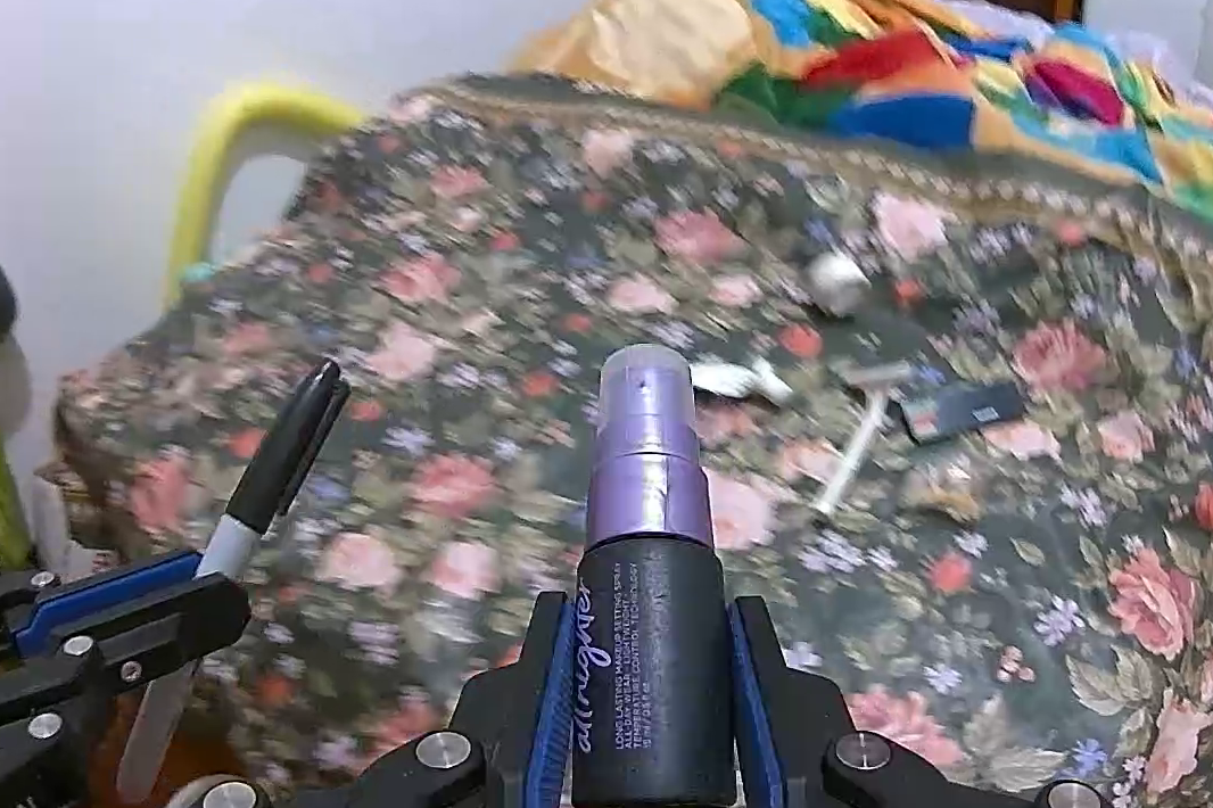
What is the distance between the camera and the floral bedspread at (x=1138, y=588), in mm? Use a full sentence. The floral bedspread at (x=1138, y=588) lies at roughly 281mm from the camera.
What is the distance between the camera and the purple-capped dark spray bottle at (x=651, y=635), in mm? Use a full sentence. The purple-capped dark spray bottle at (x=651, y=635) lies at roughly 100mm from the camera.
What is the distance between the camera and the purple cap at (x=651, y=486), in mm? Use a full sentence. The purple cap at (x=651, y=486) lies at roughly 116mm from the camera.
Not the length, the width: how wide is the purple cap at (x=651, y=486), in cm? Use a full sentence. In reality, the purple cap at (x=651, y=486) is 1.9cm wide.
